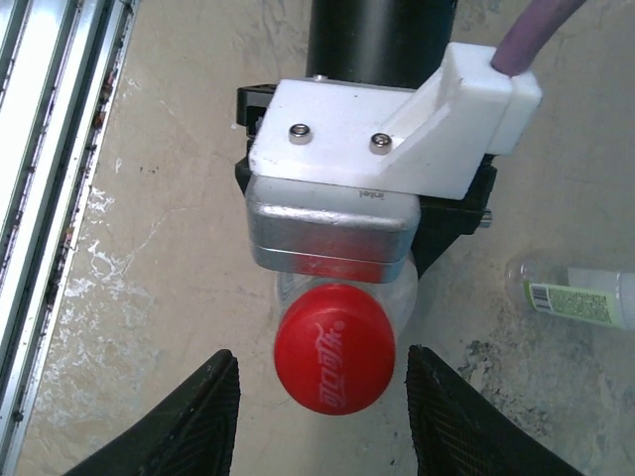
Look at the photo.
In what sideways direction, relative to this photo, does the paper-like green-white label have to be moved to line up with the gripper? -> Left.
The red cap seen at <333, 351>: which way does the paper-like green-white label have to move to get there, right or left? -> Left.
Does the paper-like green-white label have to move farther from or closer to the camera to get to the red cap seen at <333, 351>? -> Closer.
